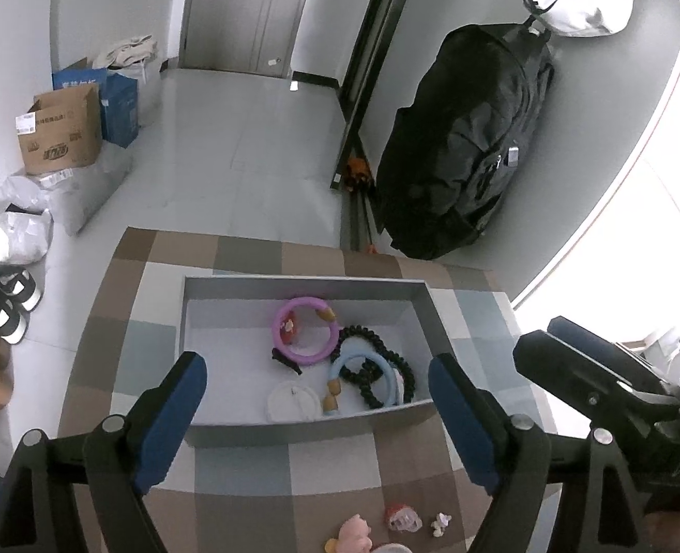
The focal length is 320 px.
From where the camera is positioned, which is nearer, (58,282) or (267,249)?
(267,249)

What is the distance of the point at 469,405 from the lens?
0.079m

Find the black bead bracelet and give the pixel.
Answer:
(389, 357)

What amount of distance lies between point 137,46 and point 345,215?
3.548 feet

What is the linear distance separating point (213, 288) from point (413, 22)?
1187 millimetres

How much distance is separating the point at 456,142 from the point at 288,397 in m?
0.411

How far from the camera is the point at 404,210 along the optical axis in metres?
0.560

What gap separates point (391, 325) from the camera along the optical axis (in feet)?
0.925

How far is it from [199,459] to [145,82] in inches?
55.29

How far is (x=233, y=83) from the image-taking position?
1.729 meters

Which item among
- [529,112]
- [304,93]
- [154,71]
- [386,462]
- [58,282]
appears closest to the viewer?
[386,462]

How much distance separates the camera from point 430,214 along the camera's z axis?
0.522 meters

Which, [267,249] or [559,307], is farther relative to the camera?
[559,307]

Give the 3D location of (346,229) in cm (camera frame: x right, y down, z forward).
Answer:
(2.2, -15.1, 101.8)

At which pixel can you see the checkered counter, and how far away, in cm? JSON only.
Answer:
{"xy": [239, 486], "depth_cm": 16.5}

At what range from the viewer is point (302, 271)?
0.990 ft

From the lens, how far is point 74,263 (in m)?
0.640

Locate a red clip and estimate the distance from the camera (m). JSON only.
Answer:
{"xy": [402, 518], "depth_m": 0.165}

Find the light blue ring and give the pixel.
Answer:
(368, 378)

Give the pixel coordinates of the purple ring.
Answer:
(306, 331)

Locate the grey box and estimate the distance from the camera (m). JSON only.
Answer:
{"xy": [306, 285], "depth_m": 0.219}

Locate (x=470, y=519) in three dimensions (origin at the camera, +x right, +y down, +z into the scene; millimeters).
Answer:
(108, 190, 182)

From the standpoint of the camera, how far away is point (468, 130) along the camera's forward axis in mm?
403
